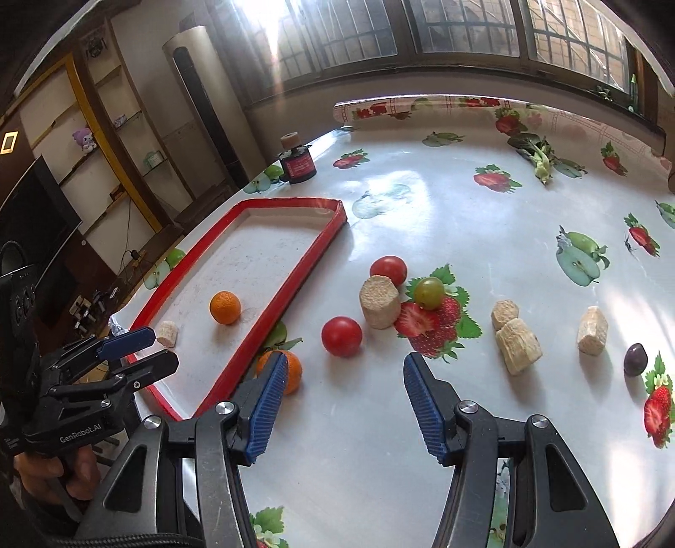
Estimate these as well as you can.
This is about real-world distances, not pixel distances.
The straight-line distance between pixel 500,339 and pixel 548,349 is 5.0 cm.
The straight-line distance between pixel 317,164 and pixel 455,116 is 33.3 cm.
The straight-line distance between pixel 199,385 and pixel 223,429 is 19.6 cm.
